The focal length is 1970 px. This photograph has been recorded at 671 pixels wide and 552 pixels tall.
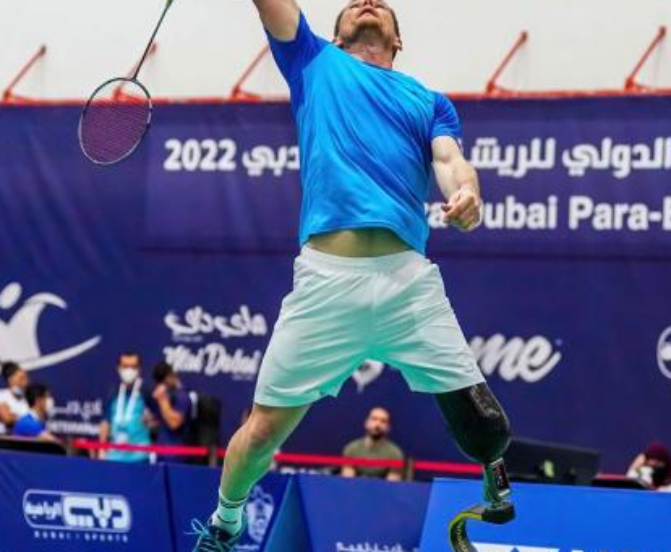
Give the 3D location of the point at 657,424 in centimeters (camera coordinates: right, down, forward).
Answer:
(310, 144, 1895)

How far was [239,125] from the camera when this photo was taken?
69.2 feet

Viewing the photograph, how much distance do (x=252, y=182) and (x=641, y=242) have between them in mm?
4324

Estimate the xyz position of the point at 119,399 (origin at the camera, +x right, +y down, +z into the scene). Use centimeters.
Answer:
(-217, 124, 1977)

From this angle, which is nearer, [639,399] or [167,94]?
[639,399]

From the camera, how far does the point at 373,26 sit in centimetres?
744

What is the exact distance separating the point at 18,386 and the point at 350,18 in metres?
12.3

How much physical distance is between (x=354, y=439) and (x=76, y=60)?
6100 mm

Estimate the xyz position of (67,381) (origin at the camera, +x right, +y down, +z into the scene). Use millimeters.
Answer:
(-2975, 1169, 21832)

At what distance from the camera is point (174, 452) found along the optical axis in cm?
1841

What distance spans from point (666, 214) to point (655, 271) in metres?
0.56

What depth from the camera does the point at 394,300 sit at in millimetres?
7027

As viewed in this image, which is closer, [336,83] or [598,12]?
[336,83]

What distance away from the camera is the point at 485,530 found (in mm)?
9860

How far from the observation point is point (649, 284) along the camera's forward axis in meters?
19.2

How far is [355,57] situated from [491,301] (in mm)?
12469

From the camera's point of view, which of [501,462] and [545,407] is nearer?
[501,462]

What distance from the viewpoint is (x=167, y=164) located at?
845 inches

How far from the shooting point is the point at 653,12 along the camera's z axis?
66.2 ft

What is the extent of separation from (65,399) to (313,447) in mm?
3041

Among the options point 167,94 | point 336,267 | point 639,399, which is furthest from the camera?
point 167,94

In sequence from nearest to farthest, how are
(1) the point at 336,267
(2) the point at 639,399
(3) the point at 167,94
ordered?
(1) the point at 336,267 < (2) the point at 639,399 < (3) the point at 167,94

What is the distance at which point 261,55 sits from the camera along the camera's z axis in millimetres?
22140
